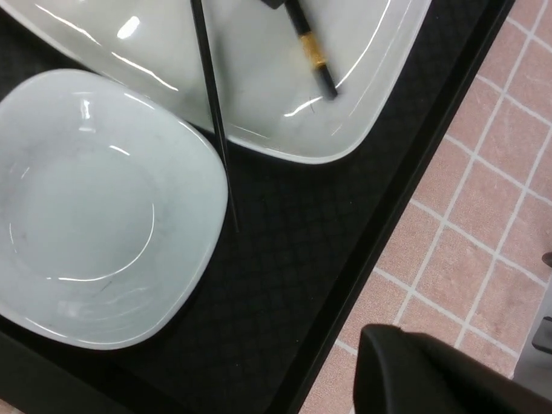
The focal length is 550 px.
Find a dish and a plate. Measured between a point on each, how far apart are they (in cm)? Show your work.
Dish: pixel (81, 215), depth ~ 29.0 cm
Plate: pixel (129, 37), depth ~ 30.7 cm
Difference in the image plane ~ 10.3 cm
Depth difference = 30.7 - 29.0 = 1.7 cm
Distance = sqrt(difference in the image plane**2 + depth difference**2) = sqrt(10.3**2 + 1.7**2) = 10.4 cm
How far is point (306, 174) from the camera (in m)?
0.320
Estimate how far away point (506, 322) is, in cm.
33.7
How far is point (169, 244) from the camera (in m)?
0.290
